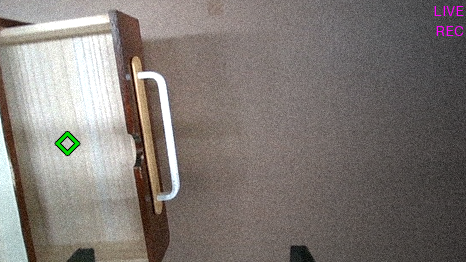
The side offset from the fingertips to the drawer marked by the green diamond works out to 0.187 metres left.
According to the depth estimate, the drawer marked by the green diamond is 0.451 metres from the camera.
